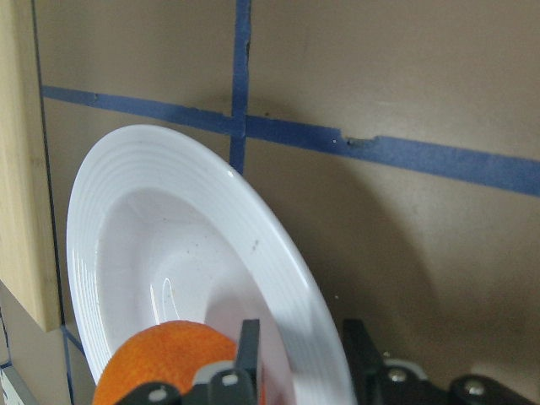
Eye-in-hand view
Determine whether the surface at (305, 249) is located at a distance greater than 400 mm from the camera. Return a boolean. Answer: false
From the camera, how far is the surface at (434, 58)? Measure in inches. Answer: 4.7 in from the camera.
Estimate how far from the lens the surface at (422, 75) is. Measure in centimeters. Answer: 12.1 cm from the camera.
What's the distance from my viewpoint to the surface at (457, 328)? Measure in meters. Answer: Depth: 0.129 m.
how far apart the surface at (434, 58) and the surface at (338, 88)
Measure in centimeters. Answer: Roughly 3.4 cm in a straight line.
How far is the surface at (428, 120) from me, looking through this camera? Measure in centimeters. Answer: 12.3 cm, roughly.
